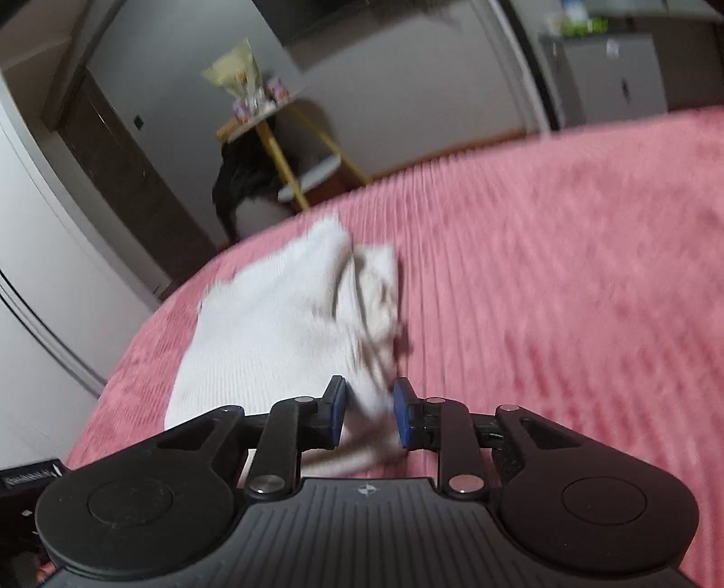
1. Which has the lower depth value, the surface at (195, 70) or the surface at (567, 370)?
surface at (567, 370)
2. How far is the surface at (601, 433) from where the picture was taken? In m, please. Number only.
0.11
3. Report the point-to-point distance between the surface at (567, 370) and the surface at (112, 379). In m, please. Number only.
0.70
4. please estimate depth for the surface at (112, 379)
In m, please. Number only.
0.51
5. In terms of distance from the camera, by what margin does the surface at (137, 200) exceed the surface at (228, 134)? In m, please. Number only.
0.90
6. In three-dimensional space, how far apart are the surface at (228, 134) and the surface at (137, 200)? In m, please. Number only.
1.56
